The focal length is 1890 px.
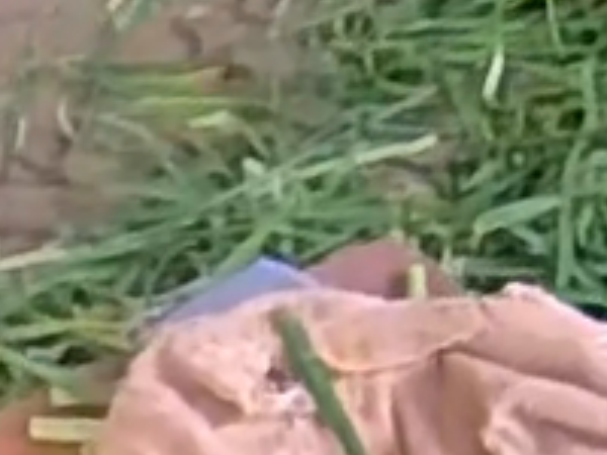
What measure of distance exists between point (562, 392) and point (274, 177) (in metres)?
0.77

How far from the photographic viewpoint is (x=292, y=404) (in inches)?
24.62

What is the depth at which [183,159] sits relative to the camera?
55.43 inches

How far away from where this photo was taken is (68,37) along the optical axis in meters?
1.57

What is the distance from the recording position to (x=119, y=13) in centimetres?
159.0

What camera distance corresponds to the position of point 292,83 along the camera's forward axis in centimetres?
147.9

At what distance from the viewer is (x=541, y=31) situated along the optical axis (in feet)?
4.85

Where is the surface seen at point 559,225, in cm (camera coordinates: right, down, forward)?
(16.2, -0.1, 118.7)

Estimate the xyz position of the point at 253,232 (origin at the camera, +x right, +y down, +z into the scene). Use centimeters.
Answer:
(-3.3, 0.3, 125.9)

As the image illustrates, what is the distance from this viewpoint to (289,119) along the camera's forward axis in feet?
4.72

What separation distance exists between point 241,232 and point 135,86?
258 mm

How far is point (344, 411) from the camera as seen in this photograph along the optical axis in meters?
0.63

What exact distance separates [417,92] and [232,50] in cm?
17.3

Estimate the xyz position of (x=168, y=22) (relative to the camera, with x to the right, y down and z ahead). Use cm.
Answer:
(-11.1, -16.9, 157.0)

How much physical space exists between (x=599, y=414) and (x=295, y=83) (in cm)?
90.9

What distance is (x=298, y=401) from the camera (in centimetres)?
62.6
